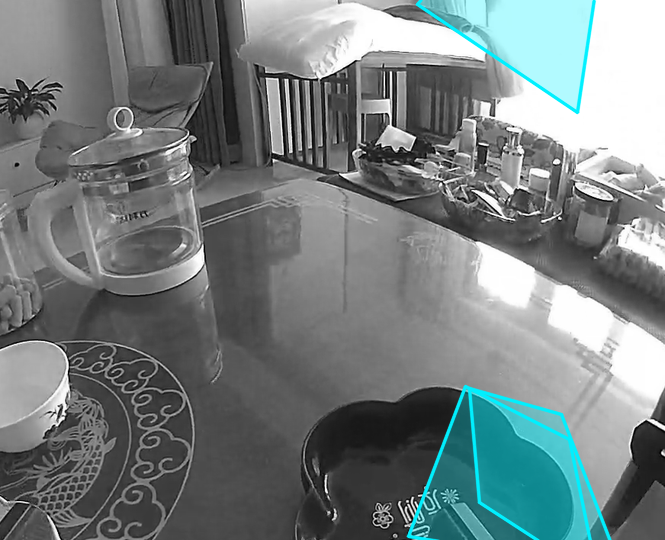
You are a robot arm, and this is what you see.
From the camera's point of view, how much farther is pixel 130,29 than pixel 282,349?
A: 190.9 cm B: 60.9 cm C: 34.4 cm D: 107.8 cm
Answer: A
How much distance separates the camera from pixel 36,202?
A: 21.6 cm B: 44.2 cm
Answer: B
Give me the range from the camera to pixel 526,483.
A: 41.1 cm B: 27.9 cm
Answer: B
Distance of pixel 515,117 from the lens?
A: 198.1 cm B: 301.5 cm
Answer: B
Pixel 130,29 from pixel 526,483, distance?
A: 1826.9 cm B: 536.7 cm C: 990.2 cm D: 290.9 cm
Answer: D
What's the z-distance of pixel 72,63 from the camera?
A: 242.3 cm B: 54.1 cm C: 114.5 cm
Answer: A
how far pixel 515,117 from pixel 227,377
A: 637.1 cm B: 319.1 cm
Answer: B
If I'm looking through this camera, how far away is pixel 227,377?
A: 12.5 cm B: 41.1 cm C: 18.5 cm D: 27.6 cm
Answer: B
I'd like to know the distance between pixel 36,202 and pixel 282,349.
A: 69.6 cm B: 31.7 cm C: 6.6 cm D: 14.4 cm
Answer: B
